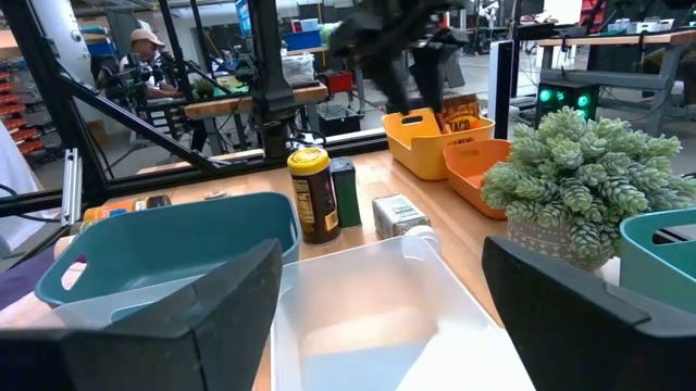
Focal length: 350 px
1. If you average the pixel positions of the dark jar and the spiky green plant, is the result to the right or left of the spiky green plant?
left
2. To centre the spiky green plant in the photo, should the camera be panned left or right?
right
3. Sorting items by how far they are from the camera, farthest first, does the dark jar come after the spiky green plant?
no
